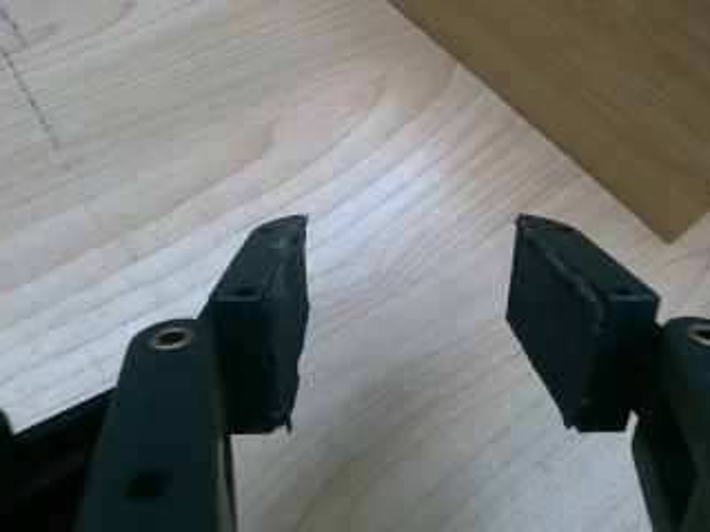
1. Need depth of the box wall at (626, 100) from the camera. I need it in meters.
Close to 0.148 m.
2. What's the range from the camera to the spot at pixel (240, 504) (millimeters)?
Depth: 120 mm.
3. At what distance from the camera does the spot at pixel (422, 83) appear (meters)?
Roughly 0.196 m.
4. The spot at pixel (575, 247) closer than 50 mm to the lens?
Nope.
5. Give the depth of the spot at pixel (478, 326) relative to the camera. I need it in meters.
It's 0.145 m away.
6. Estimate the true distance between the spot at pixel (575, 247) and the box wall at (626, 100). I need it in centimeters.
That's roughly 8.9 cm.
